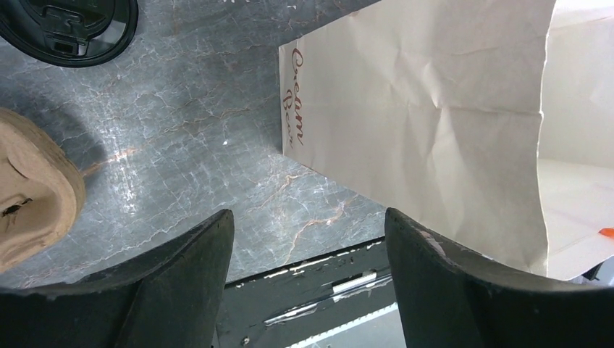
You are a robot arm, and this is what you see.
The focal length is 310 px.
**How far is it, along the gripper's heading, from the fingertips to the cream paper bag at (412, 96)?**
around 46 mm

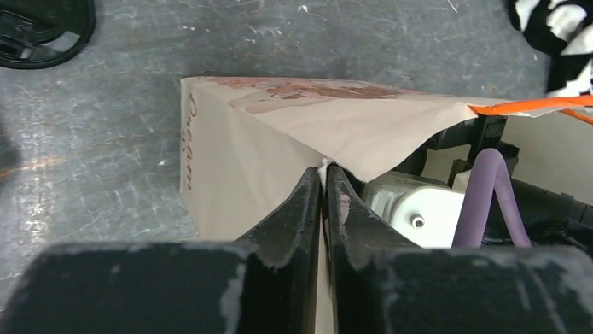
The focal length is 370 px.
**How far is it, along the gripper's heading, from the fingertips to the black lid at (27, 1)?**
around 176 mm

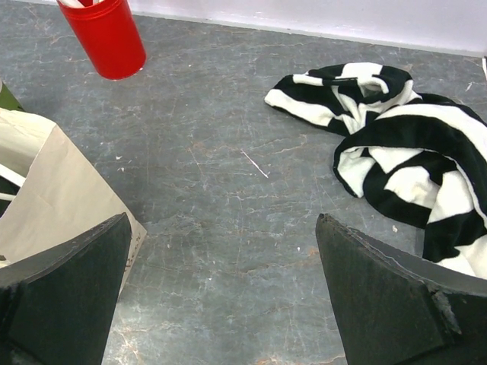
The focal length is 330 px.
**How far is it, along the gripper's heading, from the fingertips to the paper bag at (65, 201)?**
around 93 mm

